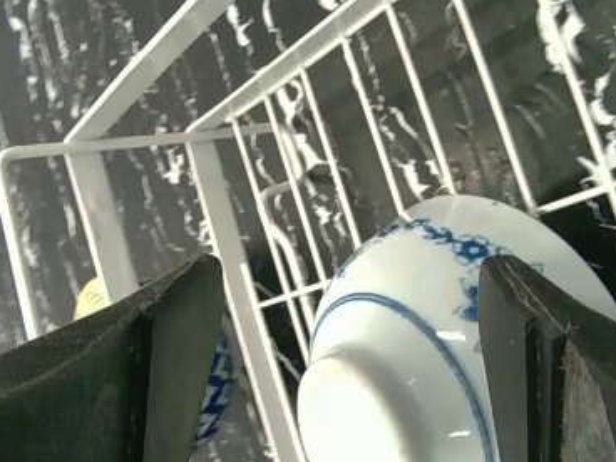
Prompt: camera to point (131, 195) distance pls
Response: 19.4 inches

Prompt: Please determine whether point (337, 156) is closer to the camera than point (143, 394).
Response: no

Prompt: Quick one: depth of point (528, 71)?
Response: 9.1 inches

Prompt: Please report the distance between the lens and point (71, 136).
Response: 10.8 inches

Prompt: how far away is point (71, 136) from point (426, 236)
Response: 6.3 inches

